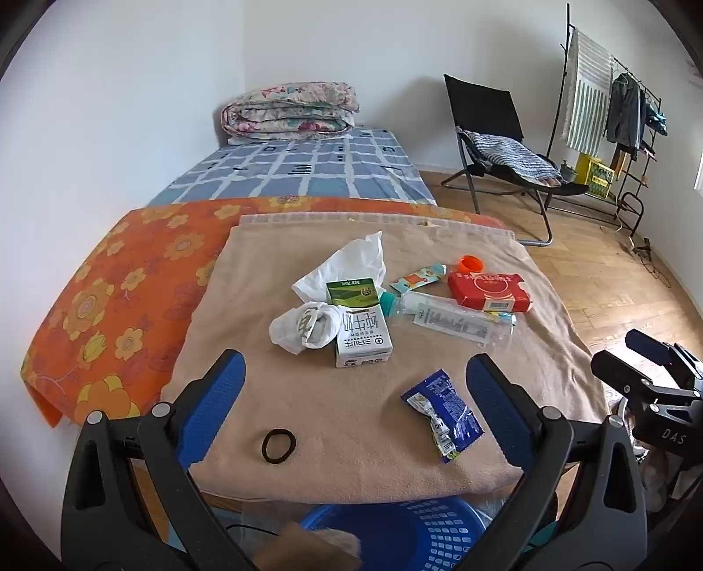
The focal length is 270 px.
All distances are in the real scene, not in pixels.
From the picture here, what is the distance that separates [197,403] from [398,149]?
4.525 feet

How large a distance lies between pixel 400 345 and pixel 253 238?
13.62 inches

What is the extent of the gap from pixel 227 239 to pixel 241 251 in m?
0.060

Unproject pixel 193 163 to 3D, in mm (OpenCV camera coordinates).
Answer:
(-754, -543, 1044)

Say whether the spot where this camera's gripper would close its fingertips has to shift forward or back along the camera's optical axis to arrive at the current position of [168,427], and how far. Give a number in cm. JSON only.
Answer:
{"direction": "back", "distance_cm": 7.3}

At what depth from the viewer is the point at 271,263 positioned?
45.2 centimetres

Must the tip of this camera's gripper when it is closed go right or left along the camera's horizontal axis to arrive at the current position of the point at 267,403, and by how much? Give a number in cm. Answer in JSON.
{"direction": "left", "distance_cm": 9.6}

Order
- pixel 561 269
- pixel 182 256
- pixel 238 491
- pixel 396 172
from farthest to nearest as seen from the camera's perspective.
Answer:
pixel 561 269
pixel 396 172
pixel 182 256
pixel 238 491

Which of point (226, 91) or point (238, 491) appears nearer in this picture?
point (238, 491)

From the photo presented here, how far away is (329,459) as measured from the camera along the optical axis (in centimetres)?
23.5

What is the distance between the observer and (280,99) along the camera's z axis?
112.2 cm

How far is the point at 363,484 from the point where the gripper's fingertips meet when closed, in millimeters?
197

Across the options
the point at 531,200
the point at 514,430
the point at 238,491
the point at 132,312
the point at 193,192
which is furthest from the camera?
the point at 531,200

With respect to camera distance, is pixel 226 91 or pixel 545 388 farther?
pixel 226 91

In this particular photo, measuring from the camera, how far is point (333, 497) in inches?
8.15

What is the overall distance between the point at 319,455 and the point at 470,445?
0.170 m

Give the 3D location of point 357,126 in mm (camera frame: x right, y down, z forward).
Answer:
(35, -1046, 1668)

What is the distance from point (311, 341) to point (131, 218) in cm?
77.1

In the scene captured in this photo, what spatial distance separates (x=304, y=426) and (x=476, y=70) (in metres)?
2.148

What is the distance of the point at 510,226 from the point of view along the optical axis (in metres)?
1.332

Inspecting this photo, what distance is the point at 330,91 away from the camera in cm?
112.5

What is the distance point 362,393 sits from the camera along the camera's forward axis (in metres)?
0.294

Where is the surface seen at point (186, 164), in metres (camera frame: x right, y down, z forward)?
(-0.754, -0.513, 0.983)

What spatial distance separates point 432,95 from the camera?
1.504 meters

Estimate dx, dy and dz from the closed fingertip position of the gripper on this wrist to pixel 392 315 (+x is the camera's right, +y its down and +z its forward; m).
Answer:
(0.056, 0.017, 0.238)

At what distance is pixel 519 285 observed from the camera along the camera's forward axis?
409 millimetres

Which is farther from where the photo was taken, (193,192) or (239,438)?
(193,192)
